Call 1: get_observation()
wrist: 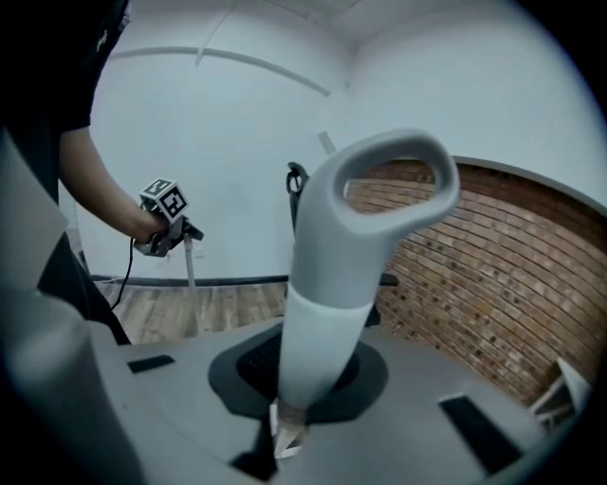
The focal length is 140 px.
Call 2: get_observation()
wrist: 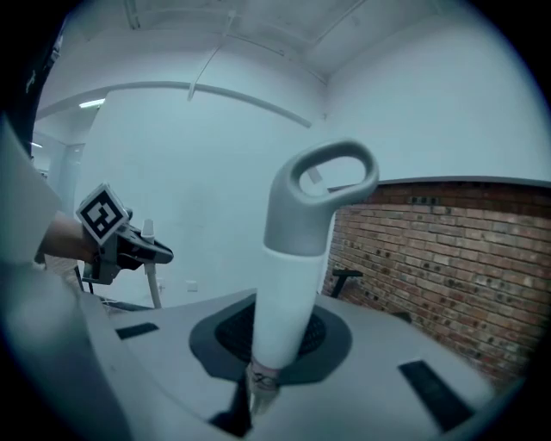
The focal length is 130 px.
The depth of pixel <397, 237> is 28.7 in.
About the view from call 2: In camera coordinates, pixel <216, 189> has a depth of 37.7 in.
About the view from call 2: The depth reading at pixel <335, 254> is 48.8 in.
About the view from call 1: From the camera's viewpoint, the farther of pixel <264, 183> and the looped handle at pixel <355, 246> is pixel <264, 183>.
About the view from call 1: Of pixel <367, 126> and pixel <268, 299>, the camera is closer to pixel <367, 126>.
